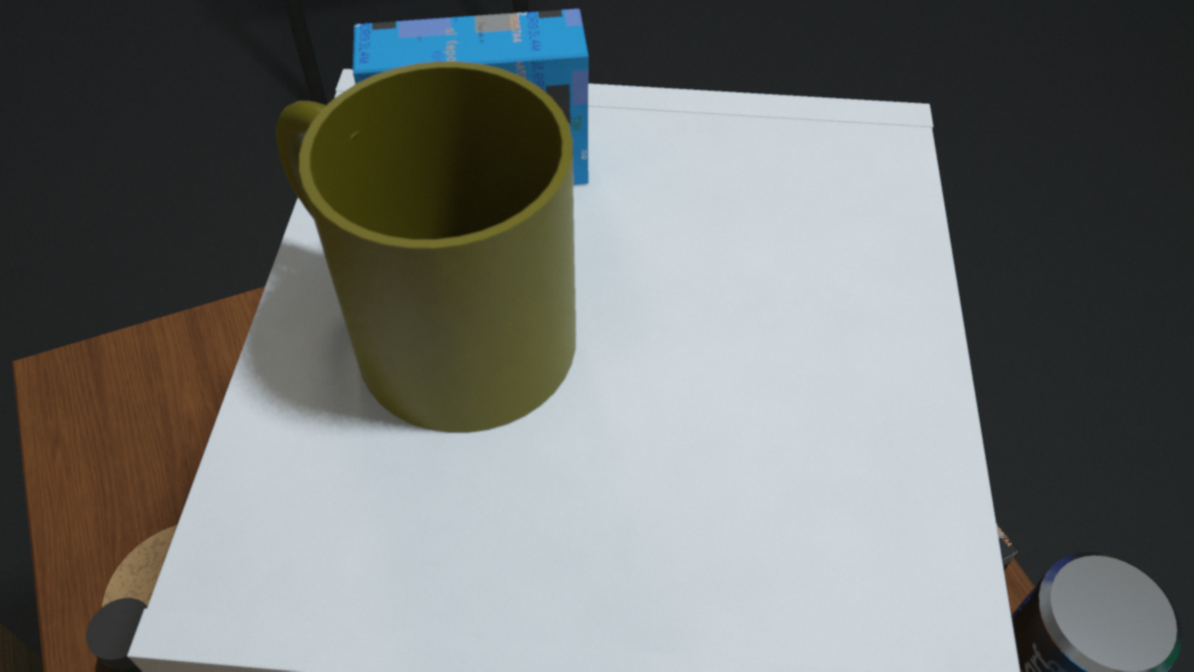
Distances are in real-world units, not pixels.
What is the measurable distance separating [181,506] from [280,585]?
388 mm

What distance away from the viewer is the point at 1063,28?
2.048 metres

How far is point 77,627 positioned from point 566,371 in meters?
0.423

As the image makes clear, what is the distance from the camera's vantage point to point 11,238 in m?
1.696

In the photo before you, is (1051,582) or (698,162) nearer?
(698,162)

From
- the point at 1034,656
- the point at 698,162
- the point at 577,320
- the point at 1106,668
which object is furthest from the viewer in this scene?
the point at 1034,656

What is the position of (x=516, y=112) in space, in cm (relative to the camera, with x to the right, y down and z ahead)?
(-2.6, -7.1, 32.8)

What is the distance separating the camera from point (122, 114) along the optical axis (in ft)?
6.172

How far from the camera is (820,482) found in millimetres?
340

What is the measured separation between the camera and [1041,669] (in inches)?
20.09

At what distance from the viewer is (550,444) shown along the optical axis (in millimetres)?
348

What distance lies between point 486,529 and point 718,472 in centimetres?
7.8

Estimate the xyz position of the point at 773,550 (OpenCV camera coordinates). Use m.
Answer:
(0.055, 0.067, 0.325)

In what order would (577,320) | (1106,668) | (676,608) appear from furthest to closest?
(1106,668), (577,320), (676,608)

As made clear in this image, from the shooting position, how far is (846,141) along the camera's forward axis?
440 millimetres

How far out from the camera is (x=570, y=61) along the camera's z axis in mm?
373

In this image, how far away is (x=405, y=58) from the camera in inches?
14.55

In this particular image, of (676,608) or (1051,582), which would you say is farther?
(1051,582)

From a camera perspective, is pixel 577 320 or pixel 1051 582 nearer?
pixel 577 320

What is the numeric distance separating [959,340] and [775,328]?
66 millimetres

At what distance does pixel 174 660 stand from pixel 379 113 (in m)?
0.175

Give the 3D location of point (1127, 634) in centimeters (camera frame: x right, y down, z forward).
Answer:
(25.0, 14.1, 49.0)

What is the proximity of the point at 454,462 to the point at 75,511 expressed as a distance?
1.423ft
